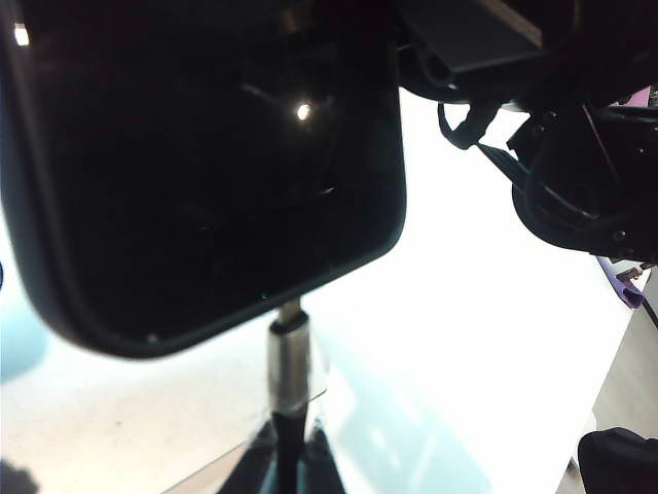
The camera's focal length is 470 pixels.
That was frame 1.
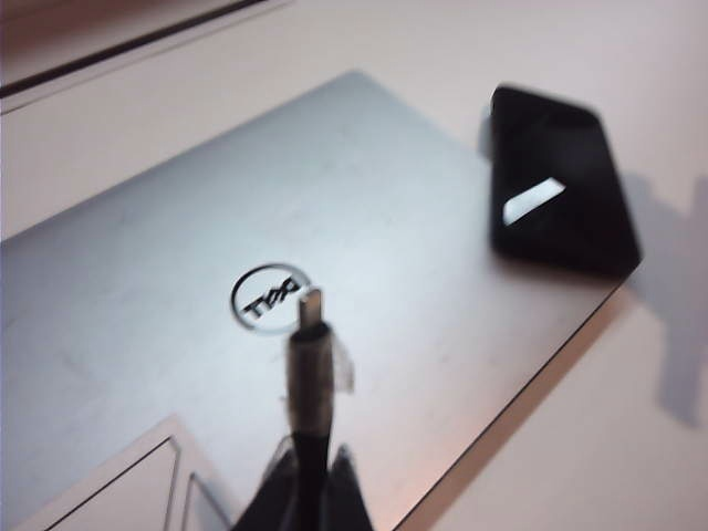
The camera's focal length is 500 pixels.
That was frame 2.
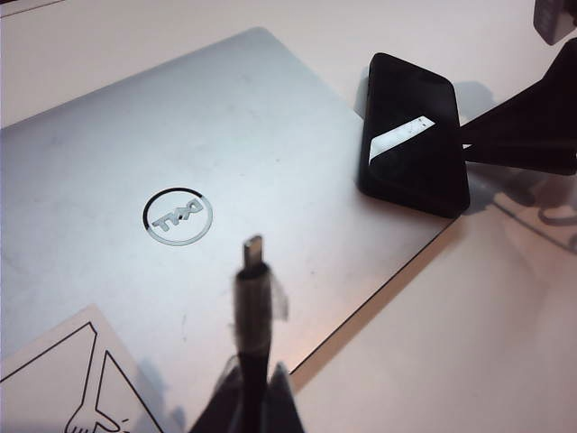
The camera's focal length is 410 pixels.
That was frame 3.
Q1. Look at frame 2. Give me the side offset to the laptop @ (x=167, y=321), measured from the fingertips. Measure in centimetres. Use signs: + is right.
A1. -8.3

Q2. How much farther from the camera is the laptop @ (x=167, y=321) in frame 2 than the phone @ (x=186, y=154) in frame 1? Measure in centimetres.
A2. 16.9

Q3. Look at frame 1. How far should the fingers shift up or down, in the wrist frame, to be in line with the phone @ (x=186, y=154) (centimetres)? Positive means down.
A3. -5.9

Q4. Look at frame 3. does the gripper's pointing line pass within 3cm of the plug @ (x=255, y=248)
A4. no

